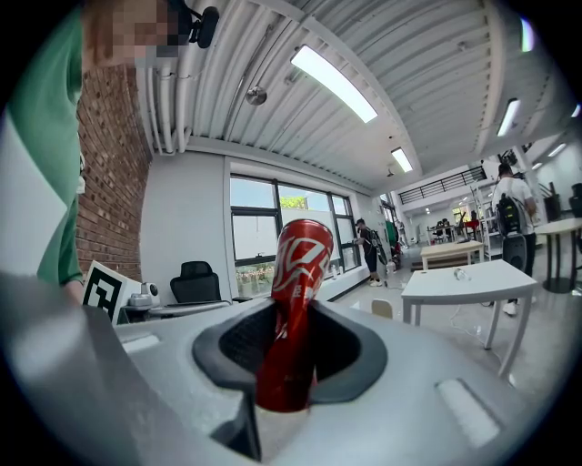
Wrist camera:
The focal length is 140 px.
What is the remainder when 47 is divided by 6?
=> The remainder is 5, because 6 times 7 is 42 and 47 minus 42 is 5.
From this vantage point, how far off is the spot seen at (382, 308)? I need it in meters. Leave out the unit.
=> 0.91
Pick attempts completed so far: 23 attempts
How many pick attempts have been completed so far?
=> 23 attempts
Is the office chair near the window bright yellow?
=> No
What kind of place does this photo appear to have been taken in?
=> An indoor lab or workshop
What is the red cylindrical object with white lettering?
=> A drink can
